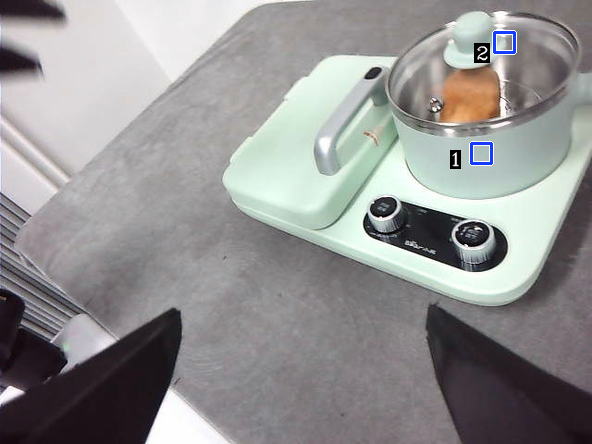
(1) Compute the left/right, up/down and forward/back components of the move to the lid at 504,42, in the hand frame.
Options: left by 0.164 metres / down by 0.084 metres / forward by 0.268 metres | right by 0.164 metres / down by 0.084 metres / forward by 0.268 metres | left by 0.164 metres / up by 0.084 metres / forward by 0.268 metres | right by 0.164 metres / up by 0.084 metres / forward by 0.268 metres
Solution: right by 0.164 metres / up by 0.084 metres / forward by 0.268 metres
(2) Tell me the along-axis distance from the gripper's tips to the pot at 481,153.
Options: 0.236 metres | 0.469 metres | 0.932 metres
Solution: 0.236 metres
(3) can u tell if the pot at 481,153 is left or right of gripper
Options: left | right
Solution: right
